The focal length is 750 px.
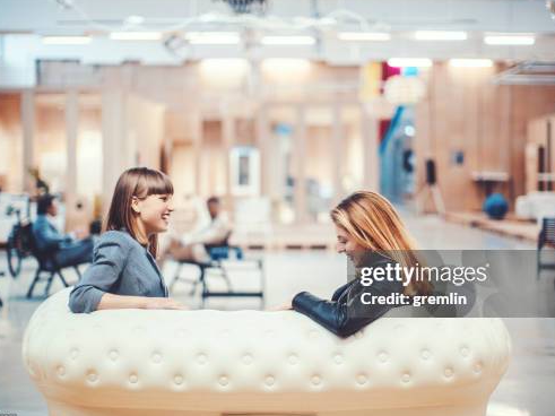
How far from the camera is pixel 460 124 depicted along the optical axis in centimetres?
1998

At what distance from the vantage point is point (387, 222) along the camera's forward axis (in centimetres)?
244

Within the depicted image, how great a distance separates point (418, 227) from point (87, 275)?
14.7 m

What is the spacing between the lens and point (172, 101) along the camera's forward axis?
16.6 m

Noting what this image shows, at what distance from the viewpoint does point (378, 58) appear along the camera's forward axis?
55.3ft

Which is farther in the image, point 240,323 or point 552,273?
point 552,273

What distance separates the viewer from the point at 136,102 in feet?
47.6

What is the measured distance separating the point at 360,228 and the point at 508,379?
2.79 meters

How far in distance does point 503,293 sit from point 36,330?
307 centimetres

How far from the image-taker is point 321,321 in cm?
237

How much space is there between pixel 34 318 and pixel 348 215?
1123 mm

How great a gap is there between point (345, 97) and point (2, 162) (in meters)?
8.72

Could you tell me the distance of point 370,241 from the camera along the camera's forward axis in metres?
2.44

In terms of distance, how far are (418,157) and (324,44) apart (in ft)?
15.3

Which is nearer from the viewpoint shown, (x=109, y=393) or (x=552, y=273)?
(x=109, y=393)

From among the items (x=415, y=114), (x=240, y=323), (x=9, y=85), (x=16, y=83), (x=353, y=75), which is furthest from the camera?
(x=415, y=114)

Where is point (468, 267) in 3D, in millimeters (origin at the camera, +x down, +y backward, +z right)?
(206, -2605, 664)

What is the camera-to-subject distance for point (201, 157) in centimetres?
1599

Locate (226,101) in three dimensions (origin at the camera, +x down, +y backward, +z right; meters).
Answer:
(-2.28, -16.01, -1.08)

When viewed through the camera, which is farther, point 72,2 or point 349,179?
point 349,179

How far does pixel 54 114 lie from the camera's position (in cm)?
1170

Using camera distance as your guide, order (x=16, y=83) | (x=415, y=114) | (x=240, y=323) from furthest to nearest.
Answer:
(x=415, y=114)
(x=16, y=83)
(x=240, y=323)

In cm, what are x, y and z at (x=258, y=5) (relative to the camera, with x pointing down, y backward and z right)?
(-342, -1264, -32)
